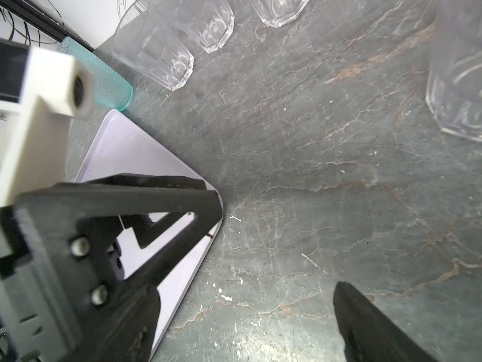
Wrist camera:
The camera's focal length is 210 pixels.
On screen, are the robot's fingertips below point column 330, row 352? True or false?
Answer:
False.
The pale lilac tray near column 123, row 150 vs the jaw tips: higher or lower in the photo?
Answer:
Higher.
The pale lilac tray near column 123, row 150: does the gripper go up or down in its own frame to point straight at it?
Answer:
down
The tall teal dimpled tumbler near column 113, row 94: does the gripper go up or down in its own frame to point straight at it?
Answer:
up
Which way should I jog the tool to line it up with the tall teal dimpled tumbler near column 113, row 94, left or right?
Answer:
left
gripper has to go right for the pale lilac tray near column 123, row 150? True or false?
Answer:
False.
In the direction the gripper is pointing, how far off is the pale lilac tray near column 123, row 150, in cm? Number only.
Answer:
30
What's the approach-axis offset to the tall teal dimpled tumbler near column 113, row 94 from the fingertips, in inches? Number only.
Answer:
14
